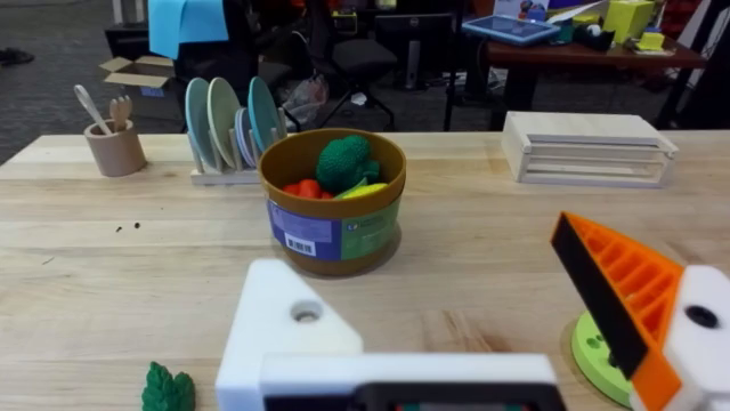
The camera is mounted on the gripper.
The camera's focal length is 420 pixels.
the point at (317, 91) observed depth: 2.920 meters.
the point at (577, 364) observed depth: 0.326 meters.
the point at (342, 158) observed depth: 0.401 meters.
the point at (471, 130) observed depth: 2.686 meters.
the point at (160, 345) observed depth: 0.344 meters.
